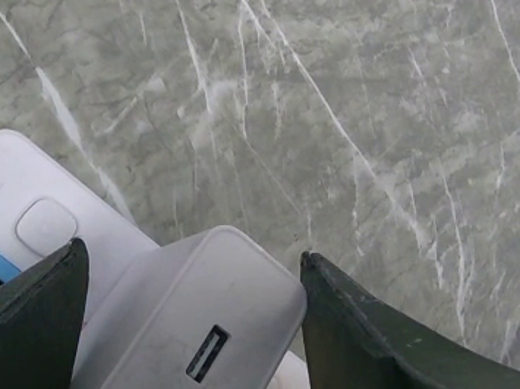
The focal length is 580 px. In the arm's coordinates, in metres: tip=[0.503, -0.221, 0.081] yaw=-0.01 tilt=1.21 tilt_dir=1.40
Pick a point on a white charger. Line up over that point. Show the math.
White charger: pixel (191, 335)
Spot straight below the gripper: (193, 261)
Error right in the picture ≈ -0.007 m
Error up in the picture ≈ -0.020 m
Picture right, in the arm's axes = (cos(yaw), sin(yaw)) = (cos(-0.01), sin(-0.01)) = (1.000, -0.010)
Picture up, in the arm's axes = (-sin(yaw), cos(yaw)) = (0.010, 1.000)
Move = error right × picture right + error up × picture up = -0.007 × (1.000, -0.010) + (-0.020) × (0.010, 1.000) = (-0.007, -0.020) m
Target = tip + move = (0.503, -0.221) + (-0.007, -0.020) = (0.496, -0.241) m
Distance to move = √((-0.007)² + (-0.020)²) = 0.021 m
Lined up before moving (within 0.02 m)? 0.021 ≥ 0.02, so no
